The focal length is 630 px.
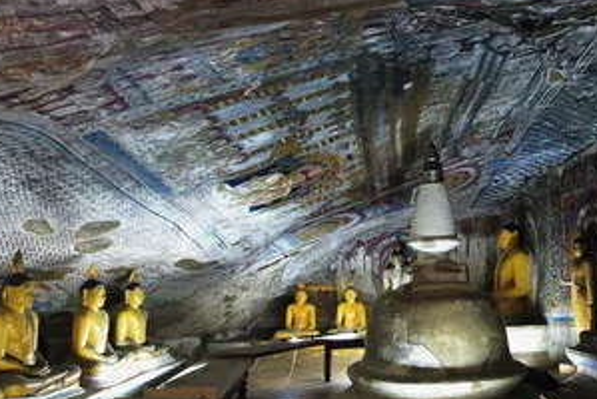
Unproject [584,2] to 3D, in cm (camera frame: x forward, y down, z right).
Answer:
(358, -121, 175)

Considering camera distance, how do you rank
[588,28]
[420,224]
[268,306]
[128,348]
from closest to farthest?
[588,28] < [420,224] < [128,348] < [268,306]

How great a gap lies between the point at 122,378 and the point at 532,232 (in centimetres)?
713

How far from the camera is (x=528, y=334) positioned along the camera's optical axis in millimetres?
9253

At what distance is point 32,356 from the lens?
6025mm

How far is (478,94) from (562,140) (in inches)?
110

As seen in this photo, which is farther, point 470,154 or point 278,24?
point 470,154

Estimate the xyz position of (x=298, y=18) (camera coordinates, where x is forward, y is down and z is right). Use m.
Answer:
(3.32, -0.96, 0.01)

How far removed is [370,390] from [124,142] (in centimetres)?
245

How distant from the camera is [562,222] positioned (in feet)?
29.7

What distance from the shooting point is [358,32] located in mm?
3694

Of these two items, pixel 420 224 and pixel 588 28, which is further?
pixel 420 224

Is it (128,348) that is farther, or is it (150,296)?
(150,296)

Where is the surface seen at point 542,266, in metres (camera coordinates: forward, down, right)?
(10.09, 1.13, 4.06)

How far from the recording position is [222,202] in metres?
6.31

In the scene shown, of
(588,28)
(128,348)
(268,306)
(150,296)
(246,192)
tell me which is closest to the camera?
(588,28)

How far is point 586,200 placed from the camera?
8131mm

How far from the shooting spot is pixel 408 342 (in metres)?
4.60

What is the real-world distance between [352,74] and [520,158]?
494 cm

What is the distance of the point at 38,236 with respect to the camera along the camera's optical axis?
19.3 ft

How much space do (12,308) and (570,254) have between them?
693 centimetres

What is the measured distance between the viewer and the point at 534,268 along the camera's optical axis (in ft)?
34.7

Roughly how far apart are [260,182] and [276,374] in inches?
174
